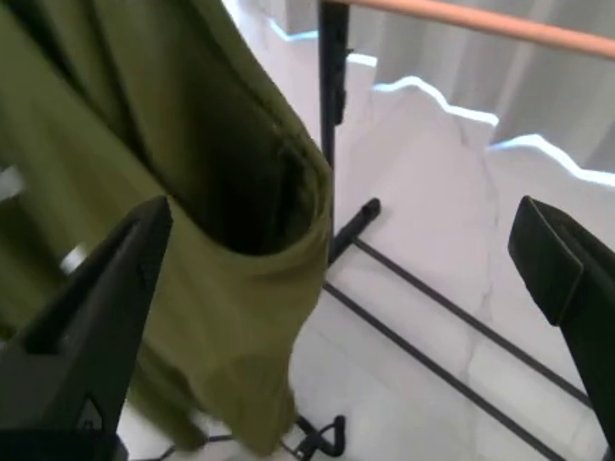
distance from camera to pixel (440, 53)?
1: 258 cm
2: 68 cm
3: 132 cm
Answer: 3: 132 cm
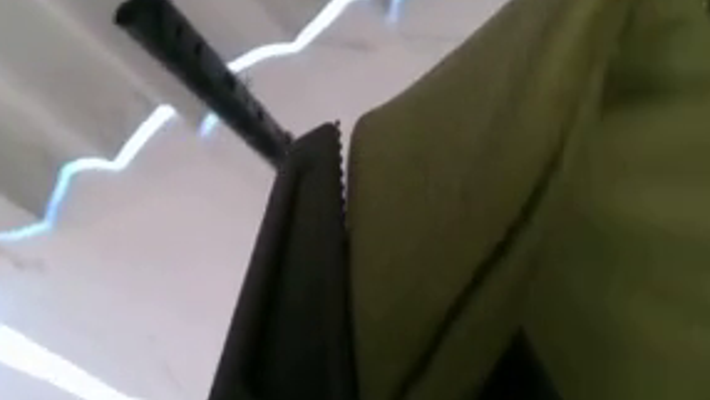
distance from camera to pixel (1, 122)?
1: 308 cm
2: 143 cm
3: 663 cm
Answer: 2: 143 cm
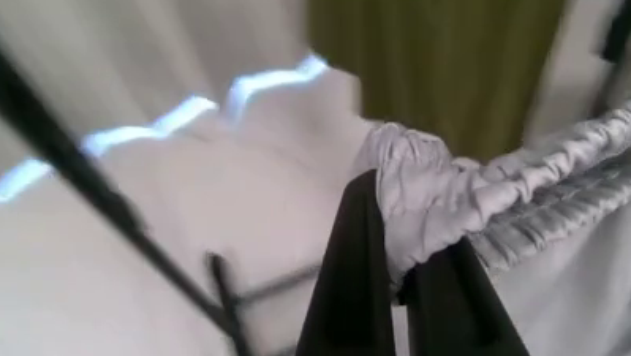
distance from camera to pixel (170, 192)?
1: 128 cm
2: 60 cm
Answer: 1: 128 cm
